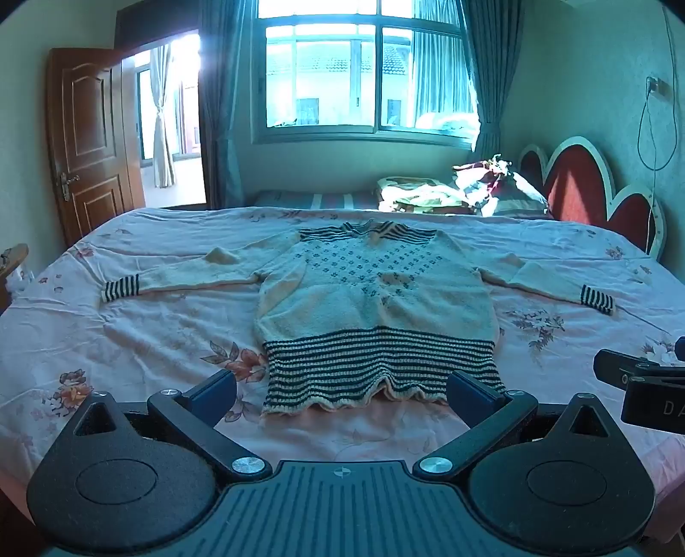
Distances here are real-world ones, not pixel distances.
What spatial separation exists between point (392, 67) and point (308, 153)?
0.917 metres

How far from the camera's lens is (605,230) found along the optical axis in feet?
2.791

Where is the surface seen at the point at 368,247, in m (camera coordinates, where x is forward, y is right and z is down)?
(0.681, 0.054, -0.106)

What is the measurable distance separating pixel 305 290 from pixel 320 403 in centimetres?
24.3

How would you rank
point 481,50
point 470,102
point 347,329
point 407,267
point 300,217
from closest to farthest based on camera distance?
point 347,329
point 407,267
point 300,217
point 481,50
point 470,102

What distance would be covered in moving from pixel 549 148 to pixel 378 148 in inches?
49.39

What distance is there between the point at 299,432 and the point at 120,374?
10.50 inches

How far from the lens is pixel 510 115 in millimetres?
1877

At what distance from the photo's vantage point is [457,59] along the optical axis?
1.810 metres

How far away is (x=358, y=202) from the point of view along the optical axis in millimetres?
2020

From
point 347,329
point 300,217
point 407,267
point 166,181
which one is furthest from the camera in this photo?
point 166,181

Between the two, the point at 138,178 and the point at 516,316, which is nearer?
the point at 516,316

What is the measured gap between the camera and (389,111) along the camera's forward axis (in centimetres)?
206.9

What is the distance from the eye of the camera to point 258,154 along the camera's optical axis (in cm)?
208.2

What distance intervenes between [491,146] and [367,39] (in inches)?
47.94

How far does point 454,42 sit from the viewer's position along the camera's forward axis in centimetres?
172.6

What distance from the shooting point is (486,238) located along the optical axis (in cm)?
76.3

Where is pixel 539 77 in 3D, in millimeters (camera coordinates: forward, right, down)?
(1586, 1428, -1594)

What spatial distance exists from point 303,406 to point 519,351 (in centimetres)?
31.1

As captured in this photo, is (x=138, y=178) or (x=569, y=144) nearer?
(x=569, y=144)

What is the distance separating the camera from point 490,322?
45.9 cm

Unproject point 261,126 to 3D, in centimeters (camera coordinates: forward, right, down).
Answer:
(204.7, -59.8, -124.0)

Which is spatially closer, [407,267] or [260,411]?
[260,411]
